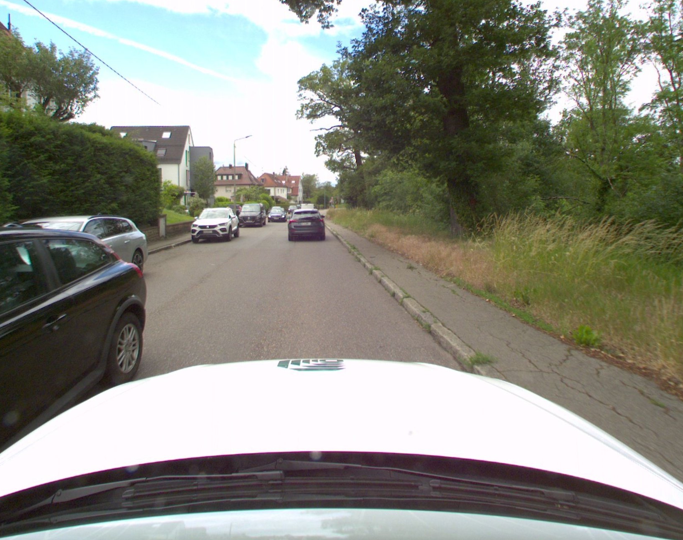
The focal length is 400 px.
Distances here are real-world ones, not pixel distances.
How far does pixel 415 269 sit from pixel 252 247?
8.66 meters

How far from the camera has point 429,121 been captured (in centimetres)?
1567

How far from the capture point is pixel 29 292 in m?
2.75

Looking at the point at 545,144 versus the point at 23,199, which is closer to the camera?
the point at 23,199

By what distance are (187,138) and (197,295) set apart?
5737 centimetres

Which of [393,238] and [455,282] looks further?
[393,238]

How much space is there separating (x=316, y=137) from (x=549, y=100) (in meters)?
37.9

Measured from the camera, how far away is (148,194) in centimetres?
1699

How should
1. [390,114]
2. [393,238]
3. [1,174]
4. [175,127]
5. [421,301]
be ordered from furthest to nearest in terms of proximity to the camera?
1. [175,127]
2. [393,238]
3. [390,114]
4. [1,174]
5. [421,301]

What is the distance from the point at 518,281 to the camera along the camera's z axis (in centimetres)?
649

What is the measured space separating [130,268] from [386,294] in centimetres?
476

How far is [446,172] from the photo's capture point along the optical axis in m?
13.1

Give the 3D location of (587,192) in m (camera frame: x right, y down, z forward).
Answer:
(10.33, -3.33, 17.85)

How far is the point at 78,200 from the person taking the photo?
38.0 feet

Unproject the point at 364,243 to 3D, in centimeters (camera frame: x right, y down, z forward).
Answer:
(89, -112, 1673)

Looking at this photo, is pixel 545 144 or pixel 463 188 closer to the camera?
pixel 463 188

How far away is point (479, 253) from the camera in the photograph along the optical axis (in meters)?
9.20

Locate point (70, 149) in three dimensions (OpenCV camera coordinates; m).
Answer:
(-8.10, -3.50, 10.97)

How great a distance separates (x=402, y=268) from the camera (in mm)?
9809

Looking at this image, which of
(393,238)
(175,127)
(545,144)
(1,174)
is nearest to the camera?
(1,174)

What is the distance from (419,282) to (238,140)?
110 ft

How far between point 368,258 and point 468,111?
759 centimetres

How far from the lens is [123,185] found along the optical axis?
46.8 feet
